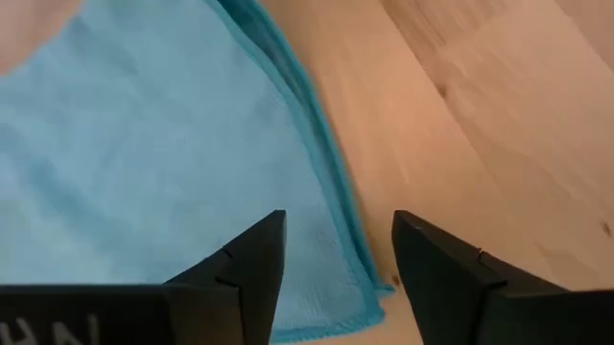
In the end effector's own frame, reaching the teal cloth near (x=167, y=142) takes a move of 87 mm to the left, 15 mm up and 65 mm forward.
